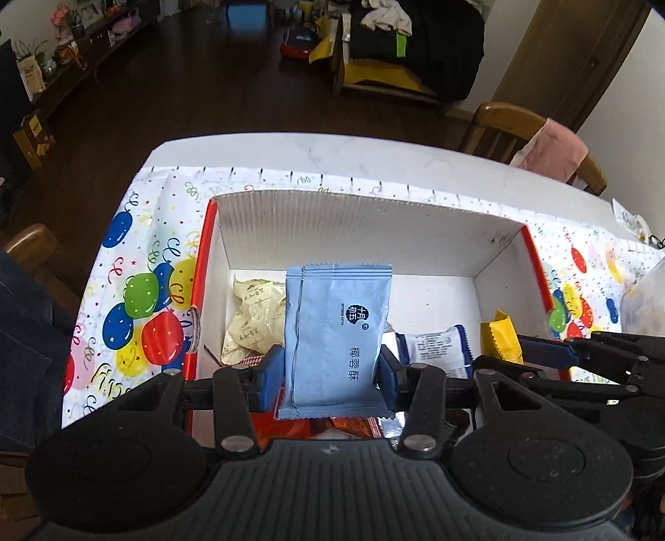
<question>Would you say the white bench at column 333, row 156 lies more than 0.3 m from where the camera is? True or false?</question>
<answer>true</answer>
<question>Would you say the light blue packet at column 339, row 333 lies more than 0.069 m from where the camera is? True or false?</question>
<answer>true</answer>
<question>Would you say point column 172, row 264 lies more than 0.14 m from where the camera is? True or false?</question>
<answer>true</answer>
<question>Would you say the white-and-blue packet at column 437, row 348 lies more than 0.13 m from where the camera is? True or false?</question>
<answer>true</answer>
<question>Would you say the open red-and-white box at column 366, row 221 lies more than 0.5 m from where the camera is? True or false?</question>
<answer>false</answer>
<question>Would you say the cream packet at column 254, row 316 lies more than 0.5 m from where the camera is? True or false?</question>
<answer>false</answer>
